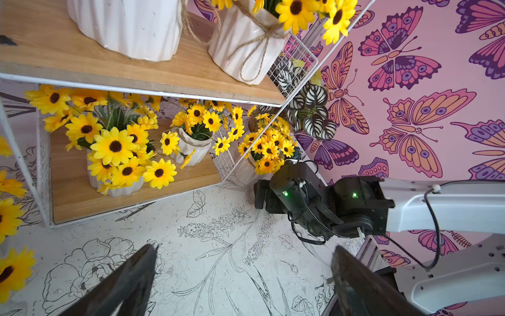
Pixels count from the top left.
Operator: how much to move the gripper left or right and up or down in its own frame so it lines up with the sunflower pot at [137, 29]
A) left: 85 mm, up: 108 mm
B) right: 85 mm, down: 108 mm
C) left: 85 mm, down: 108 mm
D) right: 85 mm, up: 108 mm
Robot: A
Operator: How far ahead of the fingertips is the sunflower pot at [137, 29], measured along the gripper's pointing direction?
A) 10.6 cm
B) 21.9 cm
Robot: A
